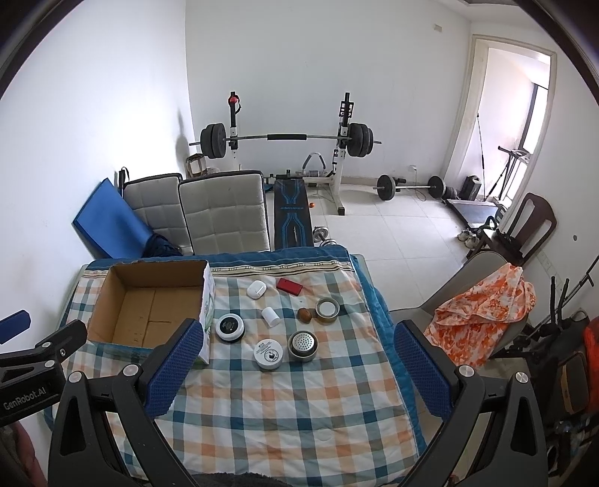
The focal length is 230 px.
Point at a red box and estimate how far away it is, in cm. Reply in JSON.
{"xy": [289, 286], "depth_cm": 64.8}
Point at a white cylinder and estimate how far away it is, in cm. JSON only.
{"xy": [270, 316], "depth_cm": 56.2}
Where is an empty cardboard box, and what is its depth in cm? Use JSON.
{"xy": [149, 302], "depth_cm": 57.7}
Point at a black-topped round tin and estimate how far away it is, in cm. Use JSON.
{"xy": [230, 326], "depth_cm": 53.8}
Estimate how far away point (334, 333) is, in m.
0.555
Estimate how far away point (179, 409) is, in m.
0.390
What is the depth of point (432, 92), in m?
1.679
